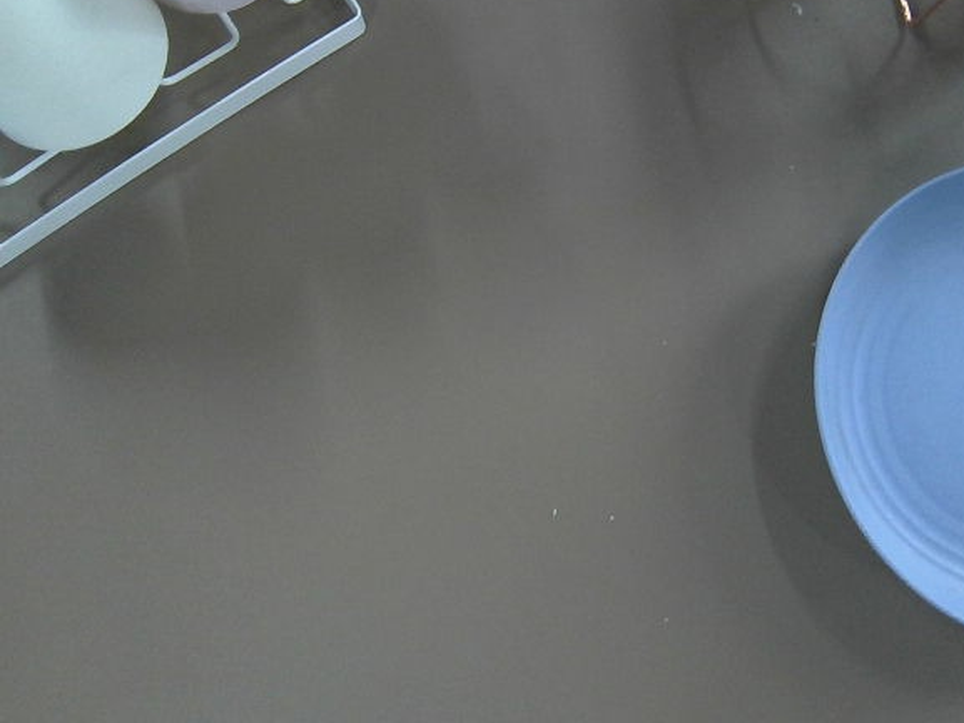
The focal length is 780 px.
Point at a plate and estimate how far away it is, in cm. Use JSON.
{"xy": [941, 371], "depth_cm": 38.2}
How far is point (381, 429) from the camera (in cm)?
36.2
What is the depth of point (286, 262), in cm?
37.2
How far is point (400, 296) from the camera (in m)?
0.372
